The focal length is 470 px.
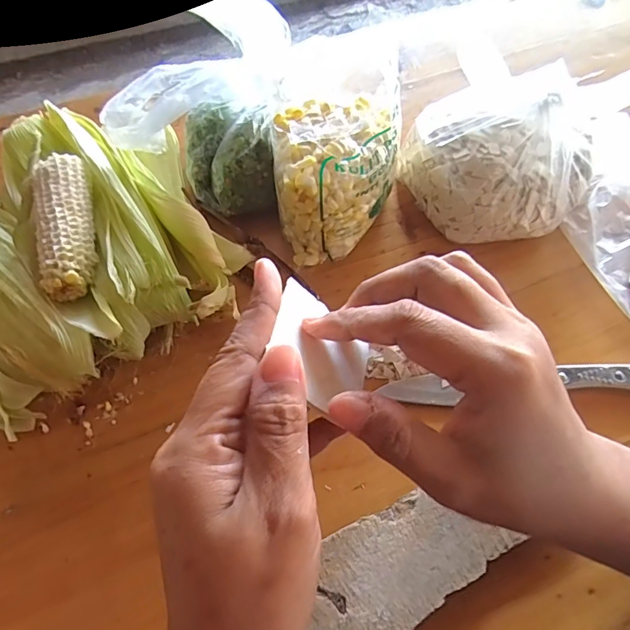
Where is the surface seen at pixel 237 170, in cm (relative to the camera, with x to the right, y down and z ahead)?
(-5.8, -10.8, 35.3)

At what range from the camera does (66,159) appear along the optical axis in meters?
0.323

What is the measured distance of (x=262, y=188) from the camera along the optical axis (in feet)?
1.173

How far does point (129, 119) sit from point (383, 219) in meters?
0.203

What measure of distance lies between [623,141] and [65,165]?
0.434m

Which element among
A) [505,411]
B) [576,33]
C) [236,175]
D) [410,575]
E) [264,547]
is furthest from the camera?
[576,33]

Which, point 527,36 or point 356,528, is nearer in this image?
point 356,528

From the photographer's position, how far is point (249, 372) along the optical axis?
0.561 ft

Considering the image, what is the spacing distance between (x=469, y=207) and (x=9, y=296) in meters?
0.320

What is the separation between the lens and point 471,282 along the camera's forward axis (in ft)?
0.638

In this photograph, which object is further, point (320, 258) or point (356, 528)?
point (320, 258)

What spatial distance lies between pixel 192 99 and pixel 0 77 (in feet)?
5.522

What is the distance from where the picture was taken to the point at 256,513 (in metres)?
0.153

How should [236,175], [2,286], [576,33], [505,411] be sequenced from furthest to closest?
[576,33], [236,175], [2,286], [505,411]

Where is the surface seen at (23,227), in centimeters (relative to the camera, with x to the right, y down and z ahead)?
(-19.8, -5.9, 32.2)

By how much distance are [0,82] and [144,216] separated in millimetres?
1686

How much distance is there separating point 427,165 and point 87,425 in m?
0.306

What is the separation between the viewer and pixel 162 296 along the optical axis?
1.021ft

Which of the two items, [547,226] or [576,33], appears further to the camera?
[576,33]

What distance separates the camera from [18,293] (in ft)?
0.993

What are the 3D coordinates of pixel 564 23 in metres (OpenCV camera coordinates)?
(0.274, -0.321, 0.523)

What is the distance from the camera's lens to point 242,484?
15.8 centimetres

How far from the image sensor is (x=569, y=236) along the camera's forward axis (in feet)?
1.246
